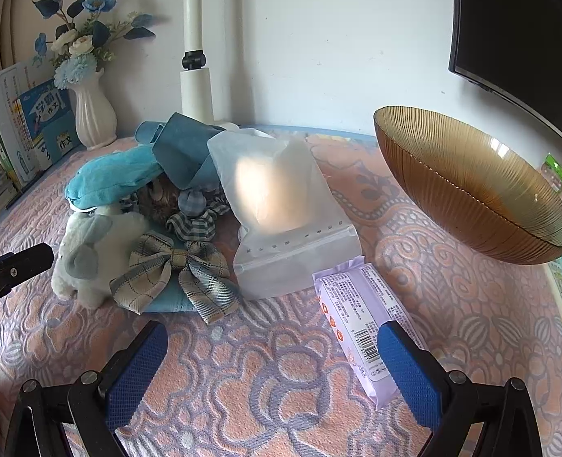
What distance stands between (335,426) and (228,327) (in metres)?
0.085

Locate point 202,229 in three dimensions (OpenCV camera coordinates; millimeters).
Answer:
(-58, 0, 178)

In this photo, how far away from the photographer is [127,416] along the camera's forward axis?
0.054m

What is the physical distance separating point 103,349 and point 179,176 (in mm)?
128

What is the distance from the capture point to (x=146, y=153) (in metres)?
0.155

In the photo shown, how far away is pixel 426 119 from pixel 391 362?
12.88 inches

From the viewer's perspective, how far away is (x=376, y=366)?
103mm

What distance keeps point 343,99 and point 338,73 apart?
0.157 feet

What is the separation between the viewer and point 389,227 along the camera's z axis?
20.6cm

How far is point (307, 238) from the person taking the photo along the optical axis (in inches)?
6.26

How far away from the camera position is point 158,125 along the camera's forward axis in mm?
162

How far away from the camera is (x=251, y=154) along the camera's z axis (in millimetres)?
139

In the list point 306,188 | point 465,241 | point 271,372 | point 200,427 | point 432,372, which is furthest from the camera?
point 465,241

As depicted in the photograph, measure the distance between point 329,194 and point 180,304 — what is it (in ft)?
0.371

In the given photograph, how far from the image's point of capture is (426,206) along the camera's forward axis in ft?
0.579

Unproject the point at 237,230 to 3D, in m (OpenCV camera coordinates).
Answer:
(-0.035, 0.001, 0.202)

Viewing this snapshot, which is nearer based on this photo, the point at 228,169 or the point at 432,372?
the point at 432,372

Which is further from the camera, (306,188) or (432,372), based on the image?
(306,188)

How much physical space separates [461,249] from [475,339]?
0.305ft

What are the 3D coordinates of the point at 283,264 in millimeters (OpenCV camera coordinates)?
(2, 23, 159)

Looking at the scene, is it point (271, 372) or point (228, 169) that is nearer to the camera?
point (271, 372)

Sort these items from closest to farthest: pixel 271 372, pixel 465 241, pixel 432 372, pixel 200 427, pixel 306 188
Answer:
pixel 432 372 → pixel 200 427 → pixel 271 372 → pixel 306 188 → pixel 465 241

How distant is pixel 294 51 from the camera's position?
334 millimetres
